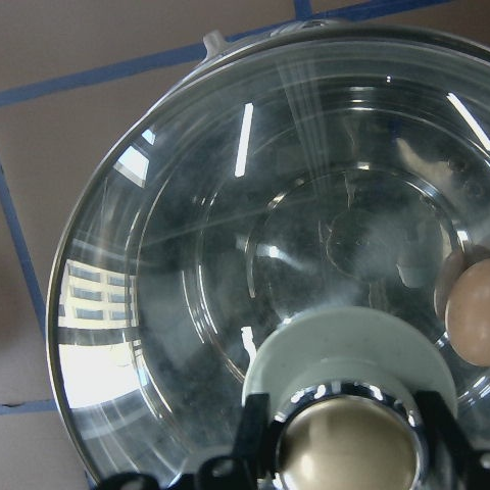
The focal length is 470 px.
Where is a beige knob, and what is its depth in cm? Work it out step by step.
Position in the image: (346, 443)
Edges: (281, 443), (412, 443)
Size in the image = 412 - 281 = 131 px
Real size ~ 3.7 cm
Distance = focal length * real size / size in the image = 470 * 3.7 / 131 = 13.3 cm
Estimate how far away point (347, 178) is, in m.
0.27
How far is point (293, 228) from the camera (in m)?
0.29
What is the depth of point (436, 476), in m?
0.13
